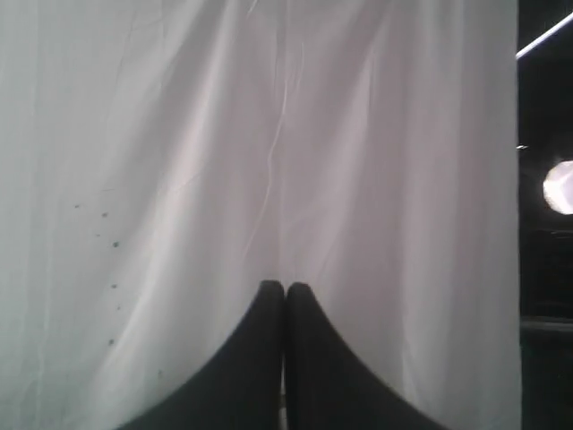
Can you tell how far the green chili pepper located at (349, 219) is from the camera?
not in frame
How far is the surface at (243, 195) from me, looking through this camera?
0.466 metres
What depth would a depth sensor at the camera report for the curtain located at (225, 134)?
0.472 metres
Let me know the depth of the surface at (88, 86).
0.475 metres
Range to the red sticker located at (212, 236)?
red sticker not found
